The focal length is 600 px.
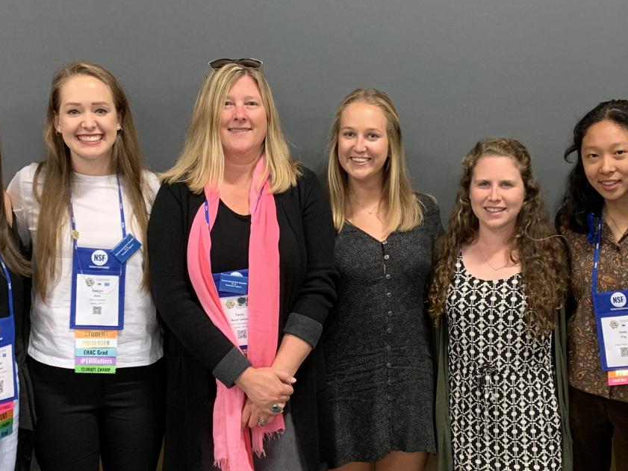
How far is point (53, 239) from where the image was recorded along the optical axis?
193cm

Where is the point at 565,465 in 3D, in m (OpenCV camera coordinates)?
(0.84, 0.77, 1.99)

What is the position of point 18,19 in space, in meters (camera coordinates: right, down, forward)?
(-1.19, -0.87, 2.44)

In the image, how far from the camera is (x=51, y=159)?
6.69 ft

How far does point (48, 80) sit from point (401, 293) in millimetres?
1669

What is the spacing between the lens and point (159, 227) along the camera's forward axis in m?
1.90

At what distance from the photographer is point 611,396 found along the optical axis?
6.58ft

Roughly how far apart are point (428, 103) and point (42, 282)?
1626mm

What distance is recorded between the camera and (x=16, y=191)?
7.02ft

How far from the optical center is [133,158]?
81.8 inches

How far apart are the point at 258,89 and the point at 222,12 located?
24.6 inches

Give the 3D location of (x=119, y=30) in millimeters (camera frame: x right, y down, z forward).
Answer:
(-789, -829, 2447)

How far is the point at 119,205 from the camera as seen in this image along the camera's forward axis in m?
2.02

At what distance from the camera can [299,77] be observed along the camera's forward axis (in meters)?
2.48

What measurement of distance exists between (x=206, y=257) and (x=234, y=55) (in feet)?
3.31

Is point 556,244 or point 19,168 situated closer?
point 556,244

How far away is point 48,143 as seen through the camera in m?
2.02

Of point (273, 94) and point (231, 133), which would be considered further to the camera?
point (273, 94)

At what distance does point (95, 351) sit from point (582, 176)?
1.81 meters

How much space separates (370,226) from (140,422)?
103 centimetres

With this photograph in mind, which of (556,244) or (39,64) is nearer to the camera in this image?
(556,244)
